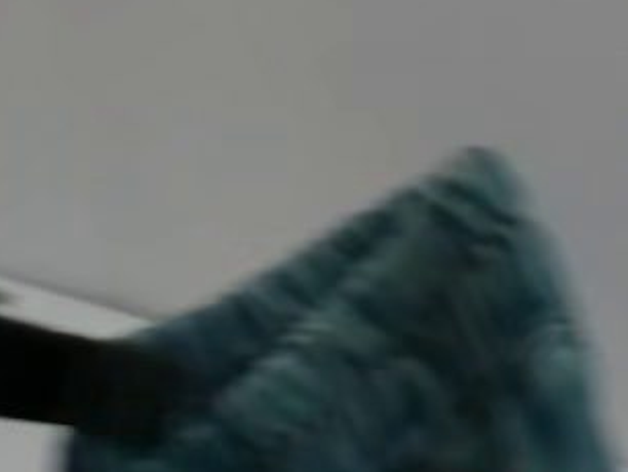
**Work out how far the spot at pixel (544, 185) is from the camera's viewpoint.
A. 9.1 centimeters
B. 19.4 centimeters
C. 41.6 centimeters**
C

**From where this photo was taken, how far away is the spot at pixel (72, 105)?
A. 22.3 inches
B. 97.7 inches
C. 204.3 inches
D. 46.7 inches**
A

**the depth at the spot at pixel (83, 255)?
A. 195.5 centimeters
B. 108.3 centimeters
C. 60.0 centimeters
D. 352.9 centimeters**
C

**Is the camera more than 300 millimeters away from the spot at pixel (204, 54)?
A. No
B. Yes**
B

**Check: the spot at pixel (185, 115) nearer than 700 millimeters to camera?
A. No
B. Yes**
B

